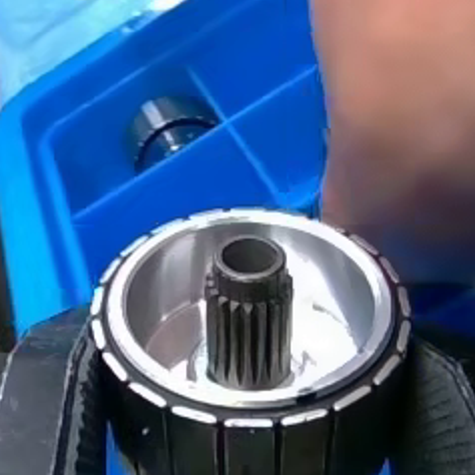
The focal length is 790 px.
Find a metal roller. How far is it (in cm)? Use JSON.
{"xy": [253, 327], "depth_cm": 8.1}
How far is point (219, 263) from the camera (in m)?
0.08
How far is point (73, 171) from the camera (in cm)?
26.4
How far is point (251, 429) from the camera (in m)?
0.07
